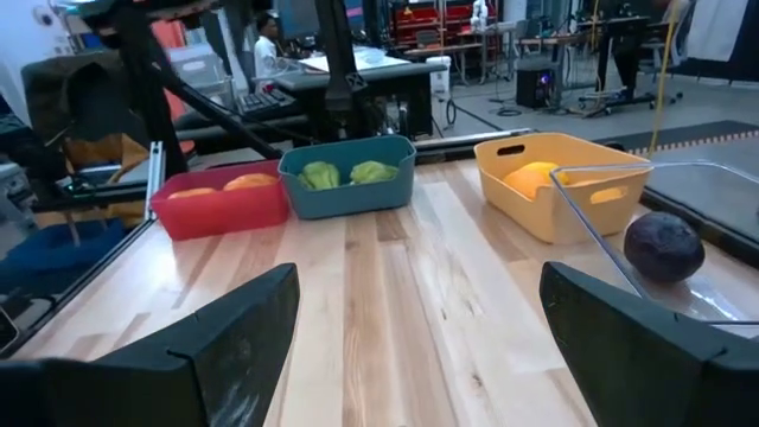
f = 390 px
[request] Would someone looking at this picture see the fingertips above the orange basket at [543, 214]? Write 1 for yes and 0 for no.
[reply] 0.
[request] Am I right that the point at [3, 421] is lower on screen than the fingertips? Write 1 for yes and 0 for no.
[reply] 1.
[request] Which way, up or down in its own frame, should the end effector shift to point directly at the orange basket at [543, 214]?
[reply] It's down.
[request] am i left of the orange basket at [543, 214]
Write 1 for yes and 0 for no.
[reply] 1
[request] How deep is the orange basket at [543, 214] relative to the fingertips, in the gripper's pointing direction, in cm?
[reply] Around 31.2 cm forward.
